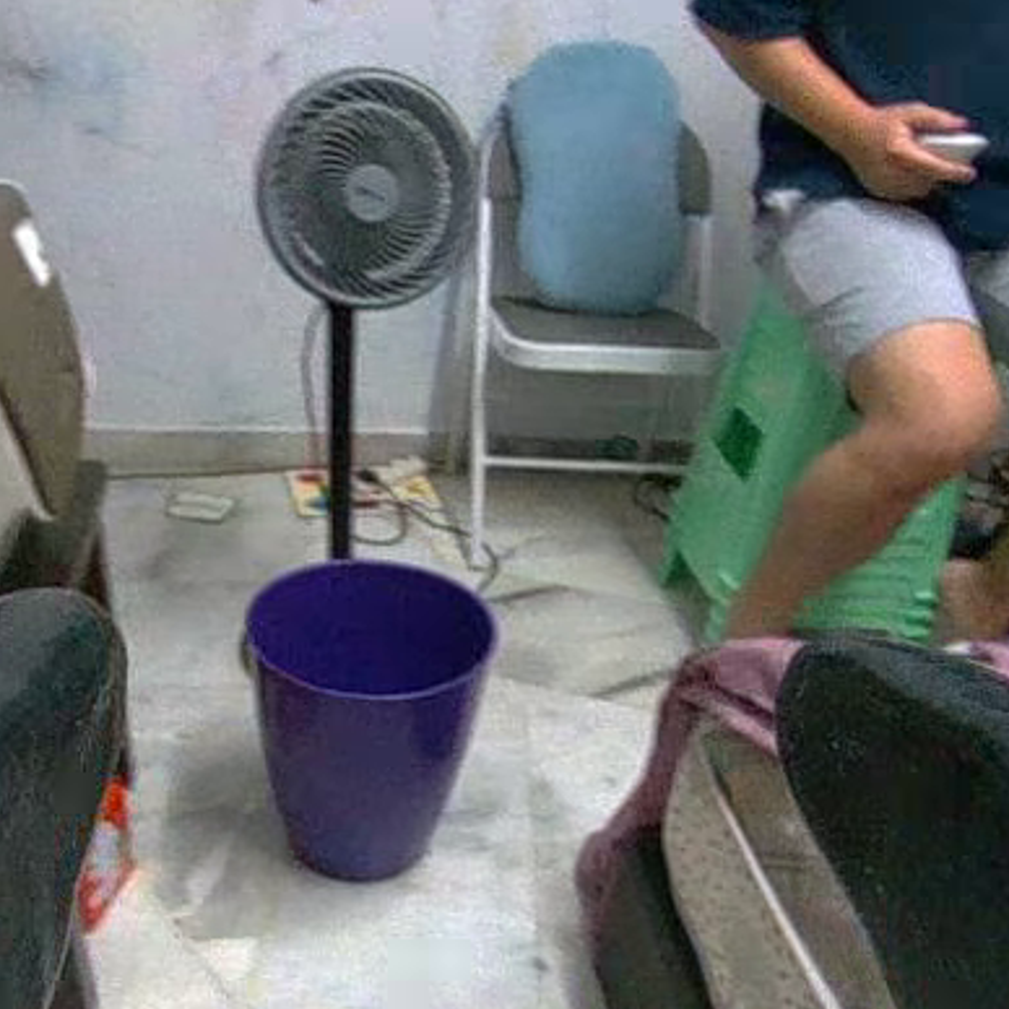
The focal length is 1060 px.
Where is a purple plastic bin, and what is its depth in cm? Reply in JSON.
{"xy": [349, 742], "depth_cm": 99.6}
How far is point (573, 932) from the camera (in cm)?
110.4
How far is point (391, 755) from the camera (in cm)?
100.8
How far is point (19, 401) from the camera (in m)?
0.712
